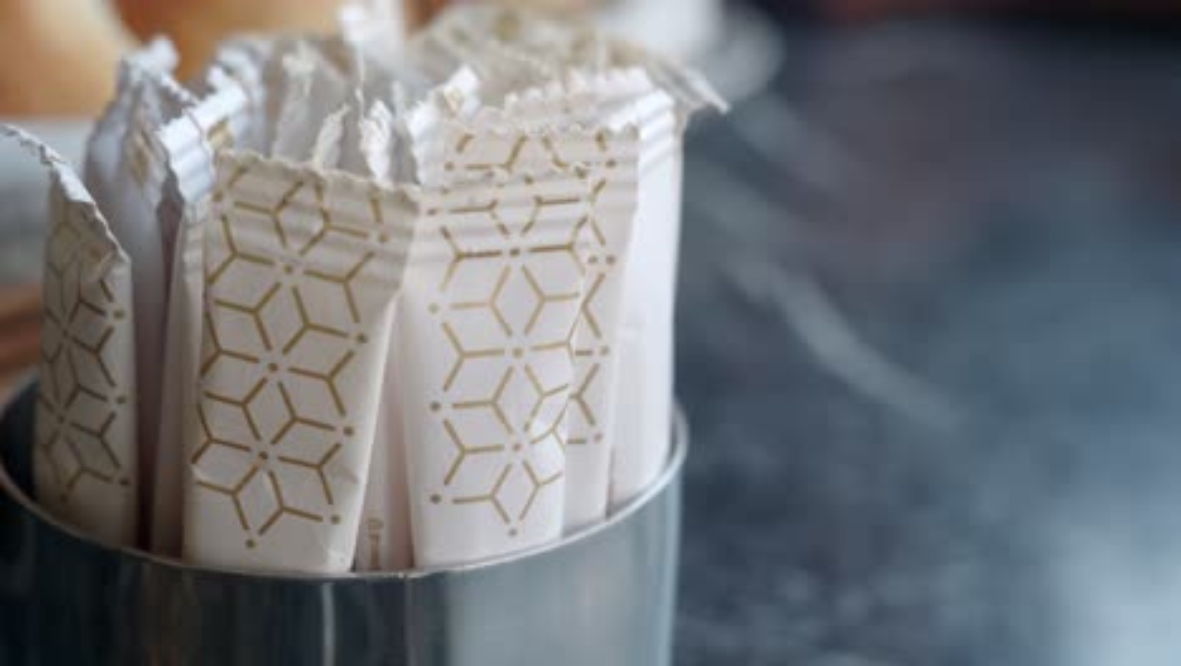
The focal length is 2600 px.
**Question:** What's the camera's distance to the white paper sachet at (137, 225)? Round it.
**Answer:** Its depth is about 30 centimetres.

